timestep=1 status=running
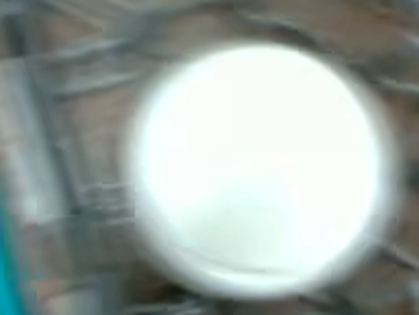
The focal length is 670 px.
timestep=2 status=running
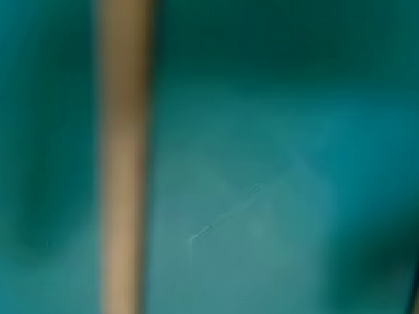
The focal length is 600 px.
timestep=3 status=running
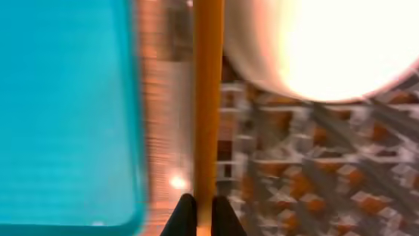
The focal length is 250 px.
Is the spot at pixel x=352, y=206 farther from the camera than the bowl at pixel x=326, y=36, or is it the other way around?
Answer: the spot at pixel x=352, y=206
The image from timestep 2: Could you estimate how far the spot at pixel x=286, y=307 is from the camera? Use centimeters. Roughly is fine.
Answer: approx. 11 cm
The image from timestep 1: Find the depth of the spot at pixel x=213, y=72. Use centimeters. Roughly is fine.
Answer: approx. 26 cm
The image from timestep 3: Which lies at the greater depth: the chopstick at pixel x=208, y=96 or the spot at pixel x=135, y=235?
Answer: the spot at pixel x=135, y=235
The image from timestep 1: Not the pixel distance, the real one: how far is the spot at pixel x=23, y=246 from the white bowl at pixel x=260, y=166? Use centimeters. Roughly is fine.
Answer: approx. 15 cm
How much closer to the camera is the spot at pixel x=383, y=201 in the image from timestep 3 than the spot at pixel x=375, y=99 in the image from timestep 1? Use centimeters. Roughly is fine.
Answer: 10 cm
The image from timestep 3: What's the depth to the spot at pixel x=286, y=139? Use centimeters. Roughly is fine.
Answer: approx. 23 cm
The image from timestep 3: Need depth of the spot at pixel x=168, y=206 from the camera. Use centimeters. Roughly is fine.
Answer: approx. 27 cm
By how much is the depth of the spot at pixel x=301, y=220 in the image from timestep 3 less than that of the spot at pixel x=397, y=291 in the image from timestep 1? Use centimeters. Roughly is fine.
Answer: 9 cm
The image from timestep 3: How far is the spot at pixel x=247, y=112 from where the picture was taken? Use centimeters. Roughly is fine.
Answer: approx. 22 cm
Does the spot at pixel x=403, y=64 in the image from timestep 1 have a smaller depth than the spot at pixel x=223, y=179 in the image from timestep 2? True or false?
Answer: false
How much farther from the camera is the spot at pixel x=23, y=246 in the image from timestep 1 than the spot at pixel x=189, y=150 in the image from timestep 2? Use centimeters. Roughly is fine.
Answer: 25 cm
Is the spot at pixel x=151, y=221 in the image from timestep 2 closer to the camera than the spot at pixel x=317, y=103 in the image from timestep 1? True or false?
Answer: true
